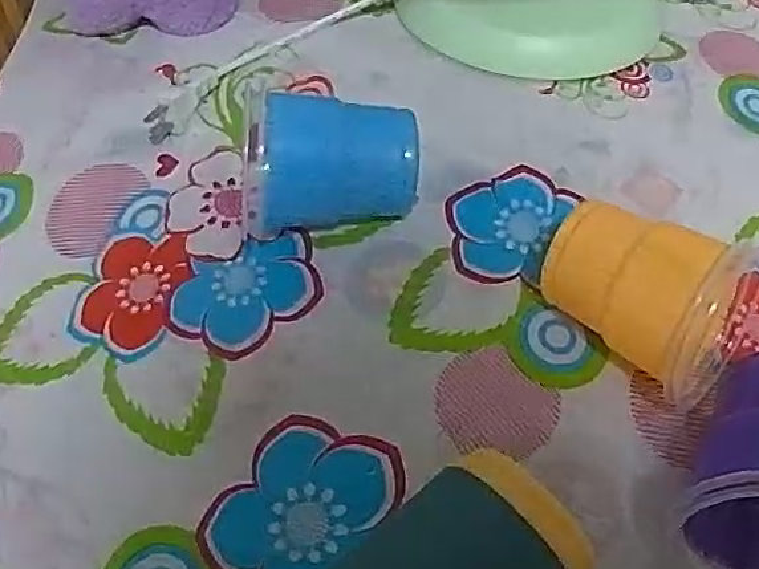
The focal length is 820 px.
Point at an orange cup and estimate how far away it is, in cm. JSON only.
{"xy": [641, 285], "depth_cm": 31.6}
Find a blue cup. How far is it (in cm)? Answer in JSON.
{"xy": [324, 159], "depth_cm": 35.6}
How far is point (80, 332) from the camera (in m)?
0.374
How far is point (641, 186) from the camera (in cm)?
41.6
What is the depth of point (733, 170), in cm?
42.3
